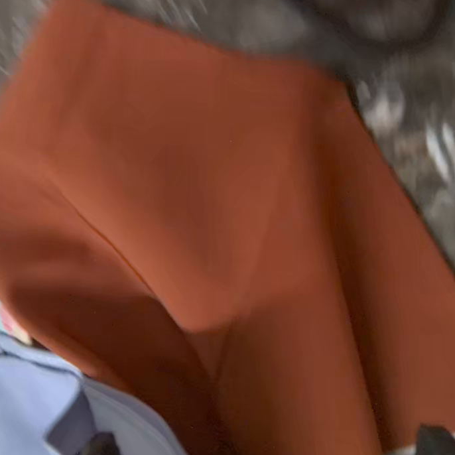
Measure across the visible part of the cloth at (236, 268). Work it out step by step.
True size ≈ 24.8 cm
Opposite edges: (35, 32), (391, 450)
Size in the image = √((391 - 35)² + (450 - 32)²) = 549 px
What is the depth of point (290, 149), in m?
0.160
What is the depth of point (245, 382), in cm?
17.0
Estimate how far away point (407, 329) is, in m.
0.167
